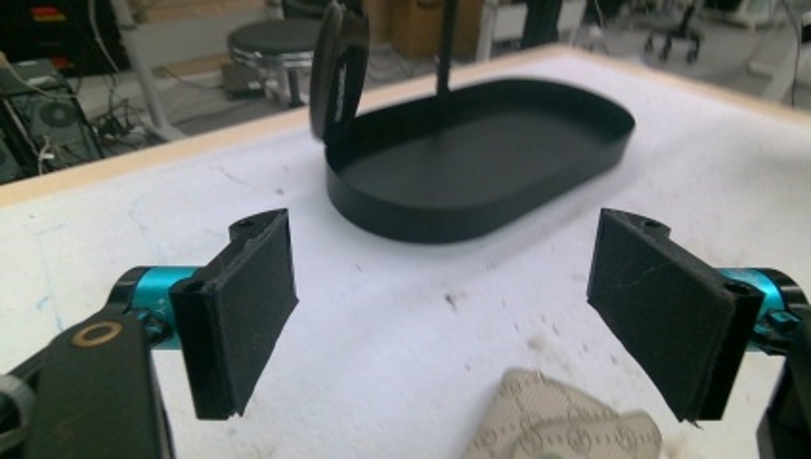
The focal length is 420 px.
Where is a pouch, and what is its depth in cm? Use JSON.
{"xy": [563, 427], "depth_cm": 16.6}
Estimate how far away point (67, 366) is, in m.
0.06
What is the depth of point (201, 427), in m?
0.17
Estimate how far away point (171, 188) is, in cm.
30.8
